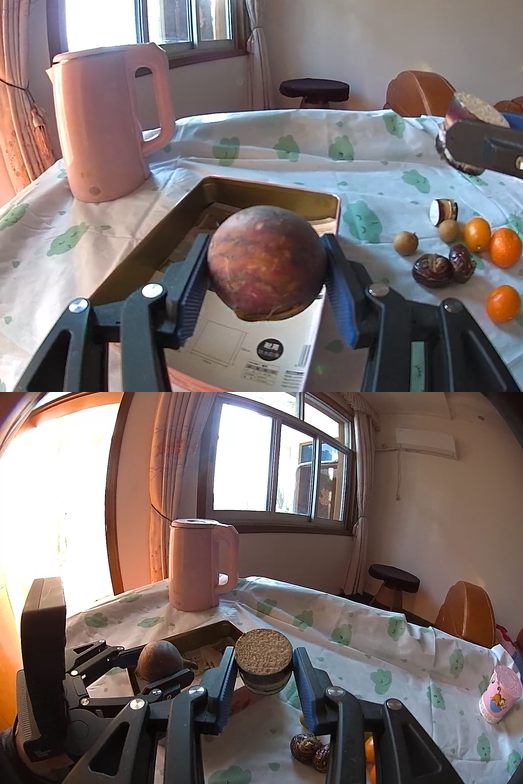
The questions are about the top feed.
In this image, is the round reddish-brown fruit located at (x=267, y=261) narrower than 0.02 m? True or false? false
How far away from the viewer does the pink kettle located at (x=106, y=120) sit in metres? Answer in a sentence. The depth is 0.299 m.
